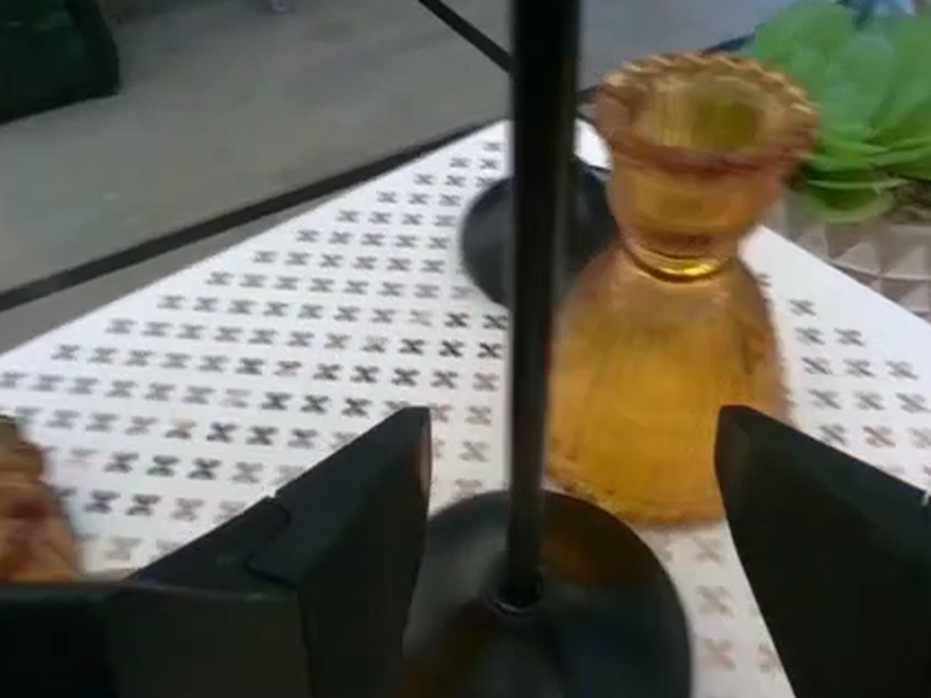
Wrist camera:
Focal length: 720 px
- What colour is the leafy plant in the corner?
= Light green
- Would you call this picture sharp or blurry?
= Blurry
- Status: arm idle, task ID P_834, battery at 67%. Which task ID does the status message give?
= The task ID is P_834.
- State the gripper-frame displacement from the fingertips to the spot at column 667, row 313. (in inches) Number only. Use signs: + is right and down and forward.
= (0.8, -0.3, 1.6)
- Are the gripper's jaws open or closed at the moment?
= The gripper is open, with a clear gap between its two jaws.
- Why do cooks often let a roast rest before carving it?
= Resting helps the meat hold on to its juices when it is cut.
